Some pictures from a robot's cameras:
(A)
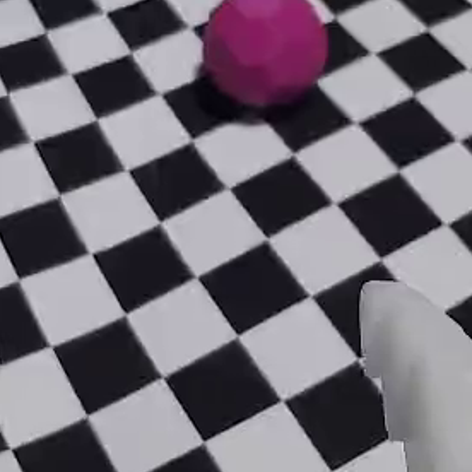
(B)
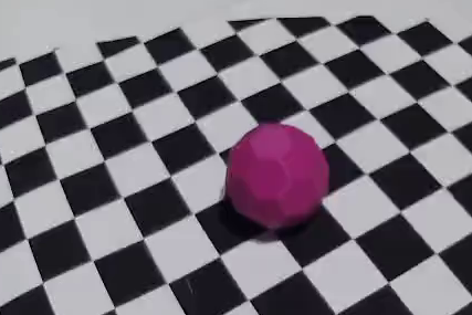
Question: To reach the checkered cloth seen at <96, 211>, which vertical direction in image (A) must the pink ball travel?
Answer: down

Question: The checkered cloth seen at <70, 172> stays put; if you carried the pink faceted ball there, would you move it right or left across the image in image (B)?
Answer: left

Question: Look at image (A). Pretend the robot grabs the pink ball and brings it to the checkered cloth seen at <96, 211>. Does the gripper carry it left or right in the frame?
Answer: left

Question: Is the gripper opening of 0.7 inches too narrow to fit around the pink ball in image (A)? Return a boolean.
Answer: True

